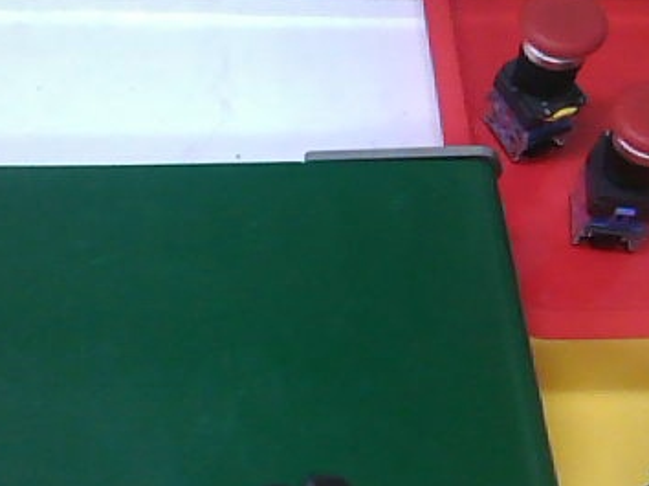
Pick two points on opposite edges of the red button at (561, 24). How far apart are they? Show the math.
True size ~ 3.7 cm
Edges: (522, 11), (604, 38)
Size in pixels = sqrt((604 - 522)**2 + (38 - 11)**2) = 86 px
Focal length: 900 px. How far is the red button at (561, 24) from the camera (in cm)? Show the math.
Depth = focal length * true size / size in pixels = 900 * 3.7 / 86 = 38.7 cm
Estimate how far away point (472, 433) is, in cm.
30.8
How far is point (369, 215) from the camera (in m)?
0.350
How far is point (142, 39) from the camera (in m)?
0.485
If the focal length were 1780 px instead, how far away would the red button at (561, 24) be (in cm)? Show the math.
Depth = focal length * true size / size in pixels = 1780 * 3.7 / 86 = 76.6 cm
